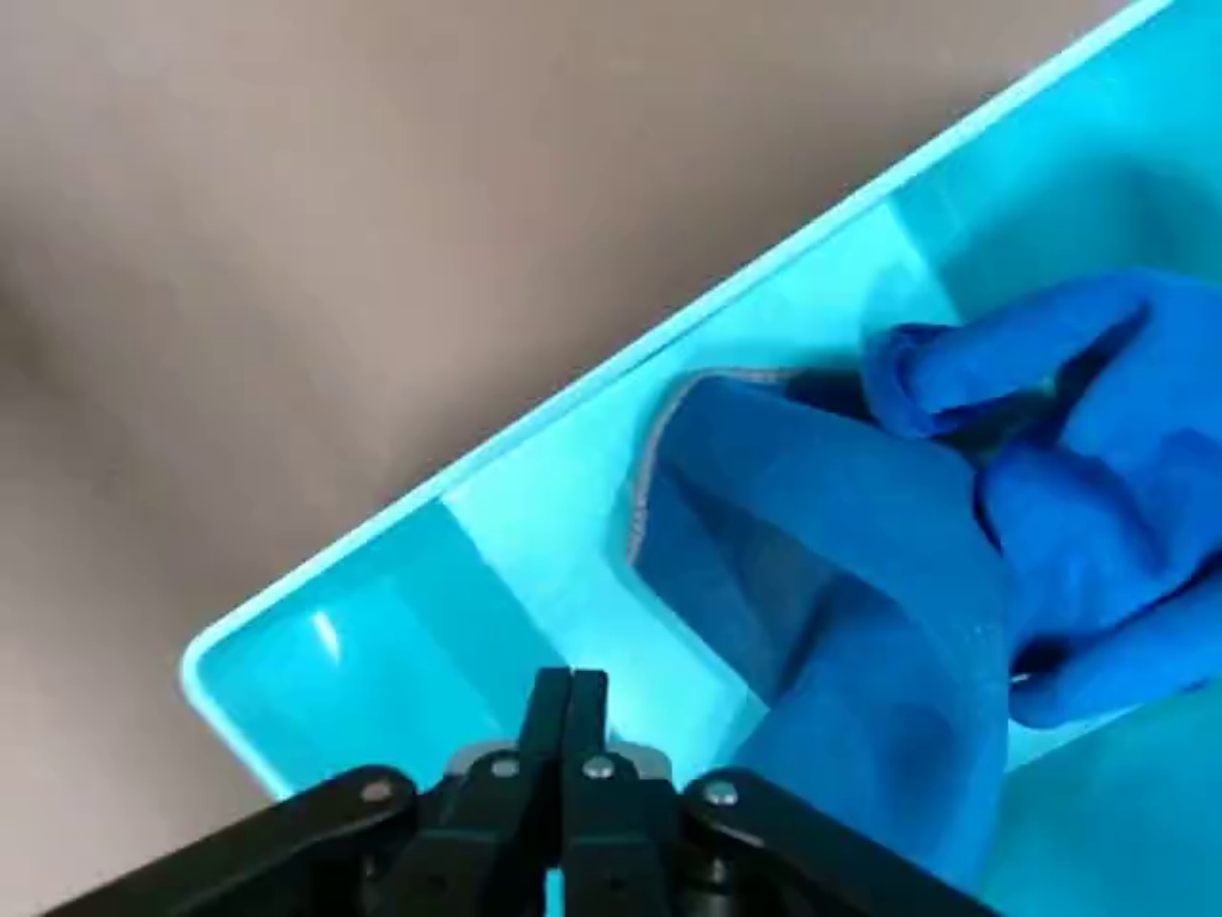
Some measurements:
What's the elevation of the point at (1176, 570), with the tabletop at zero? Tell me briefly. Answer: Its height is 5.8 cm.
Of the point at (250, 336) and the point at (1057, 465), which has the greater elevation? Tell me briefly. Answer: It's the point at (1057, 465).
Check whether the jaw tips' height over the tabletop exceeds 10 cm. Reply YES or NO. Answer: YES
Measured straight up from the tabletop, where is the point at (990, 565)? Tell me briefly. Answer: It's 5.4 cm up.
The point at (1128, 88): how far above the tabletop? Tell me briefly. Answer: Its height is 2.1 cm.
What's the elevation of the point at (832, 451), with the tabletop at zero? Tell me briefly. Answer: Its height is 3.7 cm.
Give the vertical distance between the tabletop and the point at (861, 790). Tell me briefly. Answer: It's 8.0 cm up.
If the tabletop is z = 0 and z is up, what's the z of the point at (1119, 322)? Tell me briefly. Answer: It's 5.0 cm up.
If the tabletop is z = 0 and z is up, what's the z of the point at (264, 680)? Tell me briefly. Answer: It's 8.4 cm up.
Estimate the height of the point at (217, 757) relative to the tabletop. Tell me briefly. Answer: It's 0.0 cm up.
